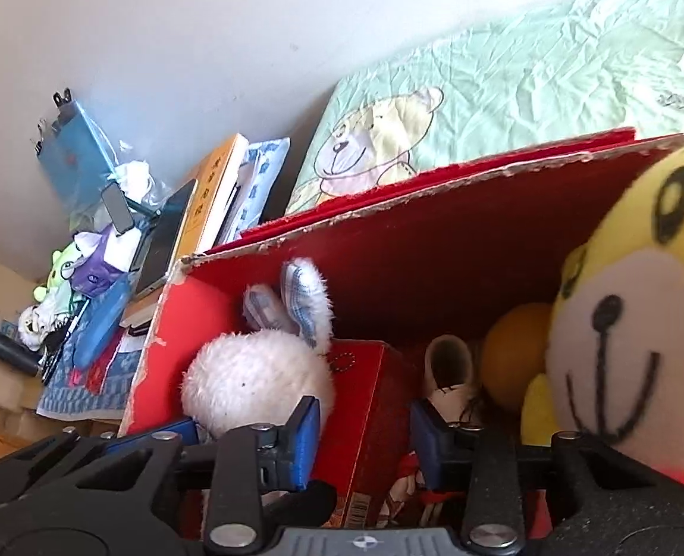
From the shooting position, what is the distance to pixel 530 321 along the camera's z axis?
190 millimetres

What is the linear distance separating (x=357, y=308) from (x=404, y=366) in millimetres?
43

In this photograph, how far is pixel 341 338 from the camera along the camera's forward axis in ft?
0.887

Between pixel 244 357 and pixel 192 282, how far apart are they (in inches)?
3.15

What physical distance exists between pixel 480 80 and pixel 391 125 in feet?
0.348

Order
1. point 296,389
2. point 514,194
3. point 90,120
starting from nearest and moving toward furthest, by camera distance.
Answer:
1. point 514,194
2. point 296,389
3. point 90,120

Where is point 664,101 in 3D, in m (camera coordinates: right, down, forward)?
(0.253, -0.145, 0.265)

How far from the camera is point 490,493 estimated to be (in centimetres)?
6.5

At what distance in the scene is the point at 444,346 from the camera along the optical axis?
0.219 meters

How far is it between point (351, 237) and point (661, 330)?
138mm

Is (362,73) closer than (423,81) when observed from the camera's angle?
No

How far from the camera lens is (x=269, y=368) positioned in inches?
7.66

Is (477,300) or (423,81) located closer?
(477,300)

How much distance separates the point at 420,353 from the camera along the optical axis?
0.249 metres

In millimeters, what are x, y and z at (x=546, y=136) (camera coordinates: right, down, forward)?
(163, -116, 319)

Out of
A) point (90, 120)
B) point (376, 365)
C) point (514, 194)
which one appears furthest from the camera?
point (90, 120)

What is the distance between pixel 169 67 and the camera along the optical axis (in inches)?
24.09

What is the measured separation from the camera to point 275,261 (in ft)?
0.747

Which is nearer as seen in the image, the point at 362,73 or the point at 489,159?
the point at 489,159

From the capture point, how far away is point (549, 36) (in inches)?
15.24

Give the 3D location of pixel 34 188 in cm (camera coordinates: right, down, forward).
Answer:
(-78.4, -23.5, 91.8)

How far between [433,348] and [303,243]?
0.272ft

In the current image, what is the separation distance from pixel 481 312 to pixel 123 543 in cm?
19.6
